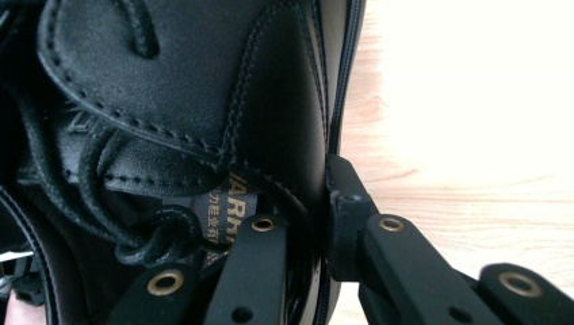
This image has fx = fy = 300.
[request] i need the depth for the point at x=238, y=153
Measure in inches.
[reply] 2.7 inches
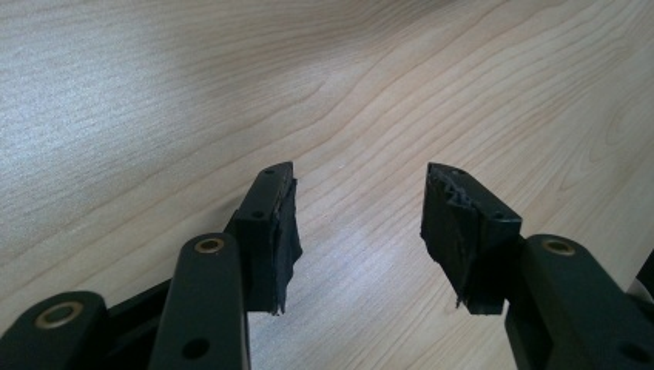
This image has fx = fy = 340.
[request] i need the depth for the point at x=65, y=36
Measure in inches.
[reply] 3.8 inches
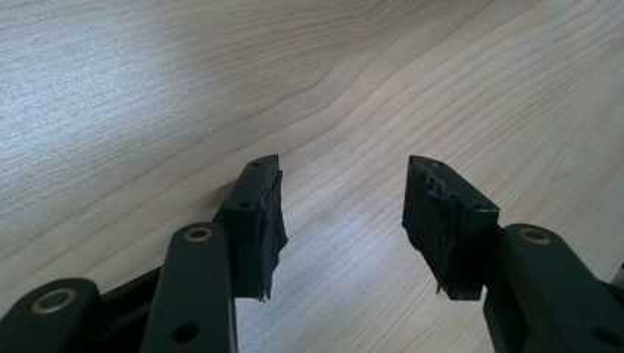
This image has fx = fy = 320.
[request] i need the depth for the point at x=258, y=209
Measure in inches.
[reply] 2.9 inches
